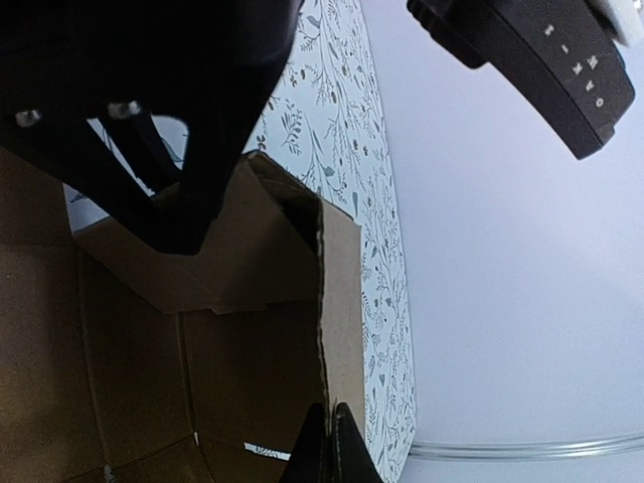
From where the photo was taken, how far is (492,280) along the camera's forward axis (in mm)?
570

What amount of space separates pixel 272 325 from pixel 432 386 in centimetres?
62.1

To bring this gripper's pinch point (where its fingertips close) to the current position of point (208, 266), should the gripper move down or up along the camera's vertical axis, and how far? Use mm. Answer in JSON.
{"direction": "up", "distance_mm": 42}

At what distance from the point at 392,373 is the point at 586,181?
46.8 centimetres

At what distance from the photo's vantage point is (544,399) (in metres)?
0.556

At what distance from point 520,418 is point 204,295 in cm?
73.8

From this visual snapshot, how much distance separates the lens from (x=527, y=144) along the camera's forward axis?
50.1 centimetres

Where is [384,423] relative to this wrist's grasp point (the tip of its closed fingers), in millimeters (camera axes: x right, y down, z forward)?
(93, 229, 377)

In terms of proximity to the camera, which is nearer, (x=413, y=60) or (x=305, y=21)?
(x=305, y=21)

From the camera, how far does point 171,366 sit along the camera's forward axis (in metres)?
0.166

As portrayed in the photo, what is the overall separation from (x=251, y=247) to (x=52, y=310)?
0.089 metres

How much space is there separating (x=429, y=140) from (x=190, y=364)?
0.535m

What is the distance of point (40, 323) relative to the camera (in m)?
0.101

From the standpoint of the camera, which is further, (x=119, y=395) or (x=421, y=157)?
(x=421, y=157)

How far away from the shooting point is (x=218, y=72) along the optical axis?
3.5 centimetres

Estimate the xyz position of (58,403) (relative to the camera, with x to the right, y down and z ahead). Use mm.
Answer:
(-109, 67, 101)

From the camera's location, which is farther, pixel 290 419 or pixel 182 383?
pixel 182 383

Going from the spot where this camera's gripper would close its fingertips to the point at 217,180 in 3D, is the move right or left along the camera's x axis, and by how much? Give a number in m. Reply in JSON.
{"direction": "left", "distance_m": 0.022}

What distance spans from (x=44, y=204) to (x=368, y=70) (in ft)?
1.793

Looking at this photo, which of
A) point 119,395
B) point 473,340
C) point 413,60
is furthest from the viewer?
point 473,340

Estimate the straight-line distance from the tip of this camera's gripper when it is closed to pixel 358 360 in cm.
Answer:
2.9

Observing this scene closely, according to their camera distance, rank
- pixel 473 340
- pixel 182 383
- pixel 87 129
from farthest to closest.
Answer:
pixel 473 340 → pixel 182 383 → pixel 87 129

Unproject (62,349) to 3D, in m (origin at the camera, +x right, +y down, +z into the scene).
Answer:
(-0.108, 0.046, 0.109)

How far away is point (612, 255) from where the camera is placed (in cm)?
46.3

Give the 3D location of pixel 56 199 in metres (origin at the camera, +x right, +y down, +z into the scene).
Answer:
(-0.111, -0.017, 0.112)

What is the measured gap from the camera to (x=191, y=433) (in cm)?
16.9

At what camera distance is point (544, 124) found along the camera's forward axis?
0.481 m
